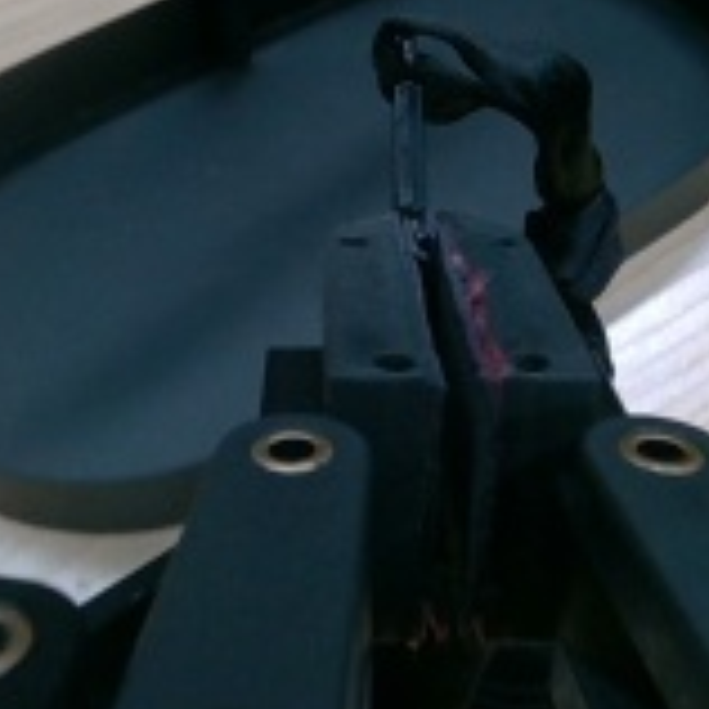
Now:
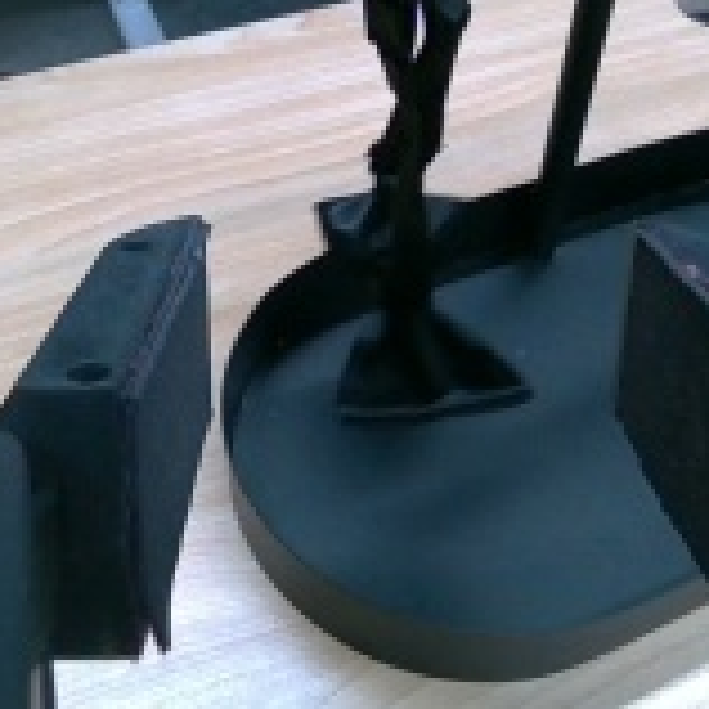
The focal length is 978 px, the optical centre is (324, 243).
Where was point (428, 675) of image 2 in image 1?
[98, 533]
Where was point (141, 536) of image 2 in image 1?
on the gripper
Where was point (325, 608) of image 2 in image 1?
out of view
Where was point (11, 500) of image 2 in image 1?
on the gripper
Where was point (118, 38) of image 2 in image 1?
out of view
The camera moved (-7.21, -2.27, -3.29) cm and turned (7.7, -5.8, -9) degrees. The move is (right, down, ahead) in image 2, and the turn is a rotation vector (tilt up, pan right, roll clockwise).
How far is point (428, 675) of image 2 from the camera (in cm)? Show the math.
Same point in image 1: (98, 533)
Lens distortion: small
Without the rotation = (98, 533) rotated by (-7.7, 5.8, 9) degrees = (138, 641)
Shift in x = 138 − 428 = -290 px
Pixels from centre = 138 − 324 = -186 px
Depth = (focal length × move right − pixels from centre × move ahead) / shift = (978 × (-7.21) − (-186) × (-3.29)) / (-290) = (-7051.38 − 611.94) / (-290) = -7663.32 / (-290) = 26.4 cm
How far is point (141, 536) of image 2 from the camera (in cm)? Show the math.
Same point in image 1: it moves with the camera, so can't triangulate
Depth by eye ≈ 7.5 cm
